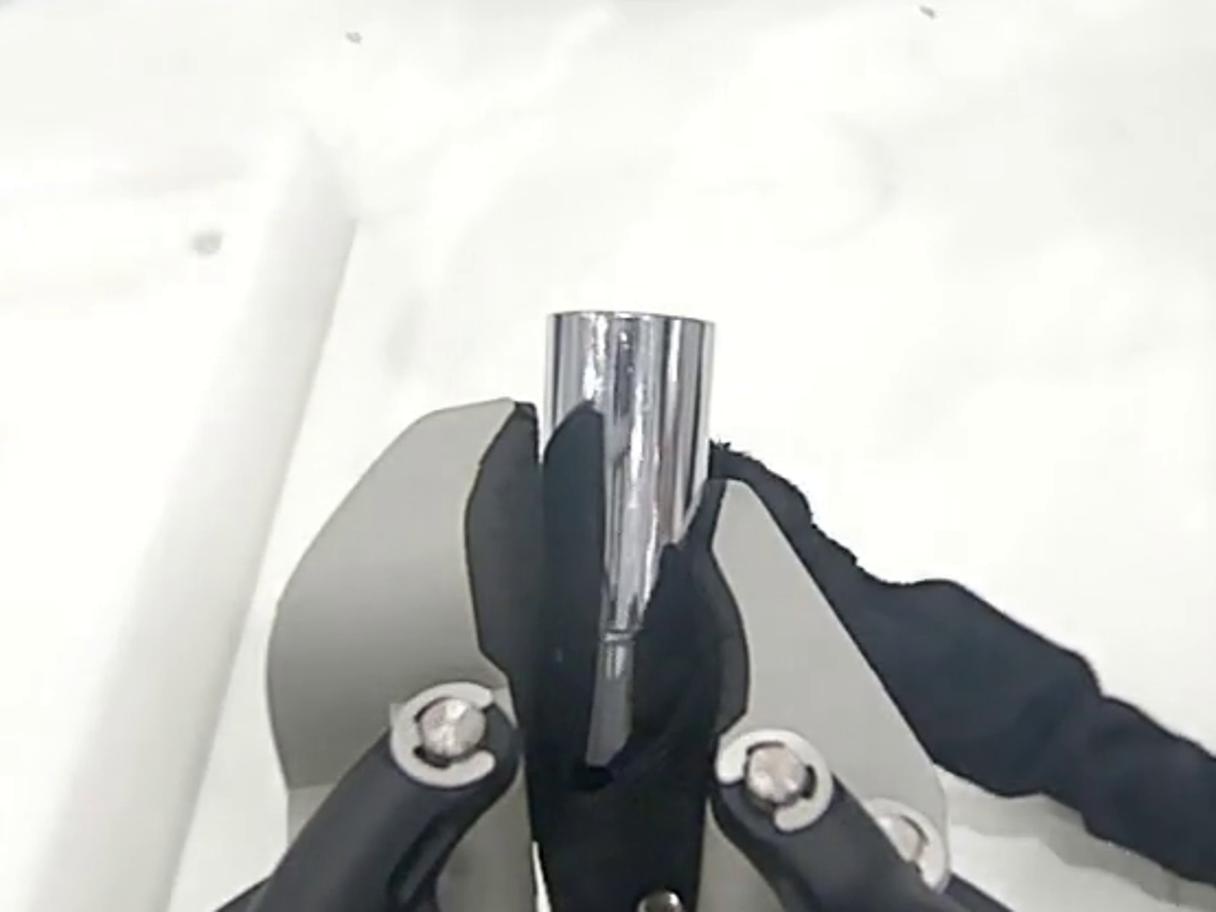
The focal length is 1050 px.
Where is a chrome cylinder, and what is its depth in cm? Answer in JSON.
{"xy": [625, 395], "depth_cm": 11.3}
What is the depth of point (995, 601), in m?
0.258
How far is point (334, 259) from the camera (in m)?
0.375
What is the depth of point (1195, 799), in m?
0.208
